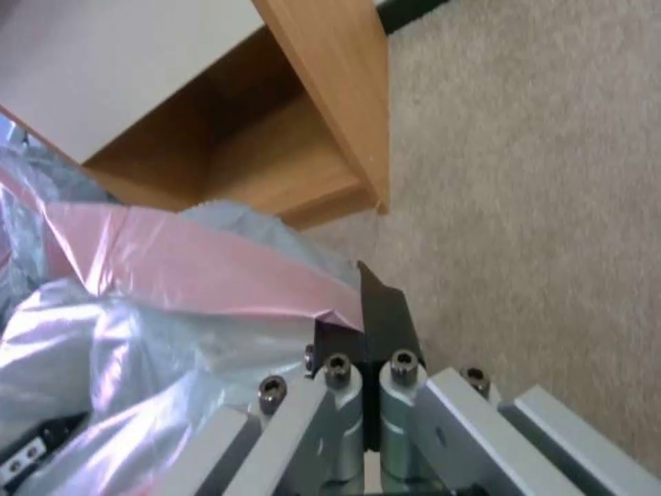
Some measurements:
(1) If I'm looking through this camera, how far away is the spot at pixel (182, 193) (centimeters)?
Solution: 66.8
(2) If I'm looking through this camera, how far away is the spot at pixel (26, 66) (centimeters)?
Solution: 38.4
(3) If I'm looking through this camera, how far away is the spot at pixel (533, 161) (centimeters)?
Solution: 46.3
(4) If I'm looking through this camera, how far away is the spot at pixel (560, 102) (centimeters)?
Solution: 47.5
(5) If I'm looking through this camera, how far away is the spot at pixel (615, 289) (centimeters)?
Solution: 36.5
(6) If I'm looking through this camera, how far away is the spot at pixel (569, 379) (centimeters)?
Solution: 35.6
